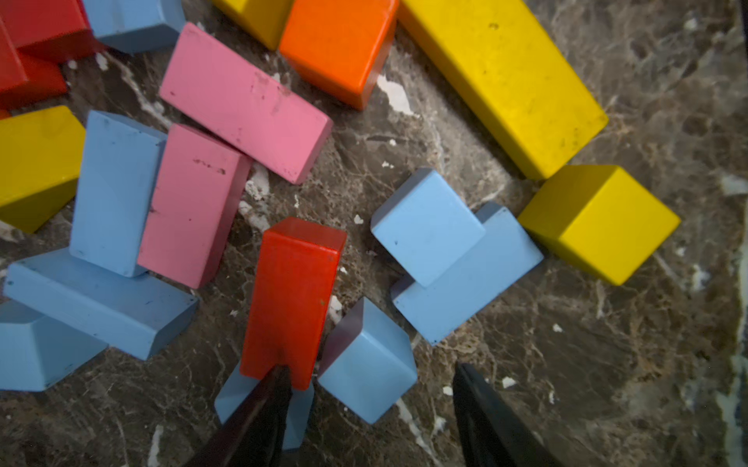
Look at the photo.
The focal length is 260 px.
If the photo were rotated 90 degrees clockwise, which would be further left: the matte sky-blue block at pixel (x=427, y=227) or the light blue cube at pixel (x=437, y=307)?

The light blue cube.

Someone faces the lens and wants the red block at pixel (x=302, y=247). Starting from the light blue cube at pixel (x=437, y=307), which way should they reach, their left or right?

Right.

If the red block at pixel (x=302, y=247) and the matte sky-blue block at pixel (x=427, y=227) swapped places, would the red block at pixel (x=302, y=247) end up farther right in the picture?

Yes.

